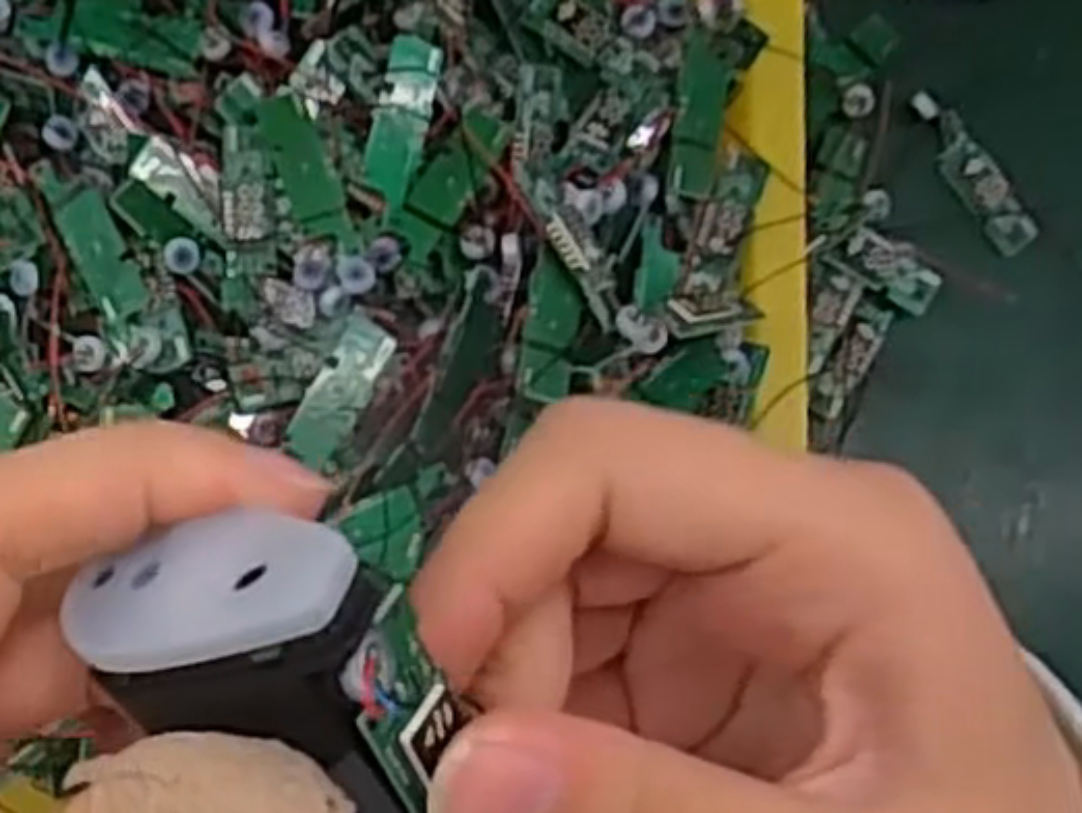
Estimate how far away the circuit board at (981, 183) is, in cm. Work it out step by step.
Edges: (913, 93), (1027, 248)
Actual size ≈ 5.3 cm
Size in pixels = √((1027 − 913)² + (248 − 93)²) = 192 px
Focal length ≈ 1390 px
Depth = focal length × actual size ÷ size in pixels = 1390 × 5.3 ÷ 192 = 38.4 cm
